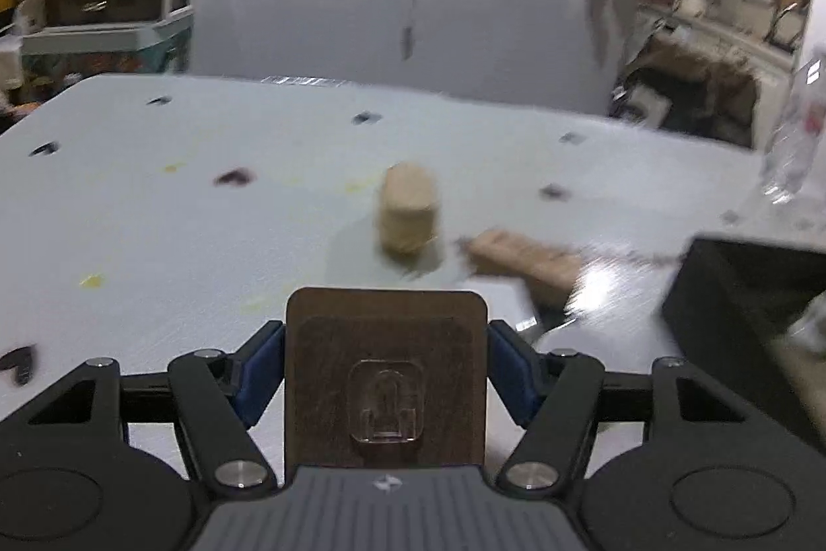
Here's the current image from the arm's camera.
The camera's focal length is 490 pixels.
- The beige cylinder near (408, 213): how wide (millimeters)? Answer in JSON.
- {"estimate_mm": 39}
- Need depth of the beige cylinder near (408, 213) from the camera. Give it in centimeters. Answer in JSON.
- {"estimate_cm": 31.8}
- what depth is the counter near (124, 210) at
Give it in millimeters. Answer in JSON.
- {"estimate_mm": 339}
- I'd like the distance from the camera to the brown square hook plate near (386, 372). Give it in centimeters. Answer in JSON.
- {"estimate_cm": 11.0}
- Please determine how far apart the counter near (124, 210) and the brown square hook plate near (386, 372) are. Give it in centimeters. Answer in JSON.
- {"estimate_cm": 30.6}
